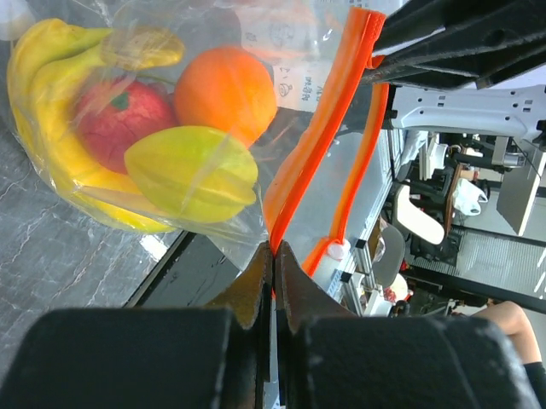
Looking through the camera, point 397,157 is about 1154 mm away.
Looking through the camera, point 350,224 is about 874 mm away.
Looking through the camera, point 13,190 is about 250 mm away.
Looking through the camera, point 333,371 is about 30 mm away.
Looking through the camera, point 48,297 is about 285 mm away.
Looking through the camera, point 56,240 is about 282 mm away.
